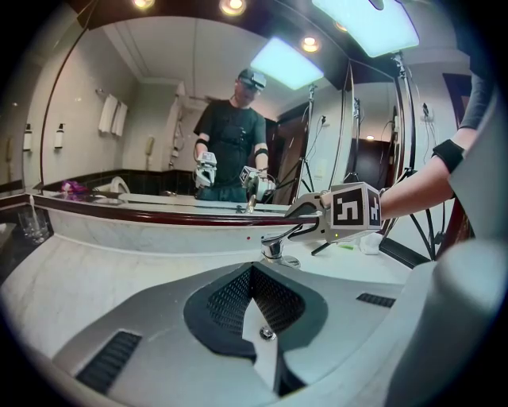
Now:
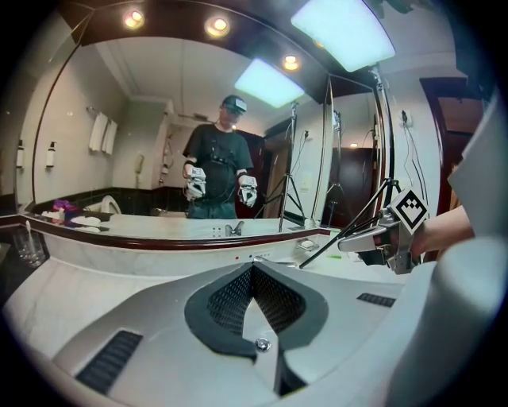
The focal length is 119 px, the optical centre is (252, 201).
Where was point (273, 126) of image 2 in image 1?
[288, 111]
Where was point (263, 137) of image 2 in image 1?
[276, 121]
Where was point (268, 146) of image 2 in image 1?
[281, 132]
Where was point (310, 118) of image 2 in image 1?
[328, 103]
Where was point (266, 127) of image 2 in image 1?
[280, 112]
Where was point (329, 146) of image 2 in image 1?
[346, 133]
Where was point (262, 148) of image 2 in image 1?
[275, 133]
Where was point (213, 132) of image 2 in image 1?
[227, 109]
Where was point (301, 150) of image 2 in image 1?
[317, 136]
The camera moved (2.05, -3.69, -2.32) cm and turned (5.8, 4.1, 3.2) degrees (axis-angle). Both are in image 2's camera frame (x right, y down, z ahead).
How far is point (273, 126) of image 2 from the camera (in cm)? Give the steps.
Match in image 1: (288, 111)
Lens distortion: too large to triangulate
Estimated depth ≈ 188.6 cm
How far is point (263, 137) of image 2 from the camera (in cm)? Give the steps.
Match in image 1: (276, 121)
Lens distortion: too large to triangulate
Estimated depth ≈ 194.9 cm
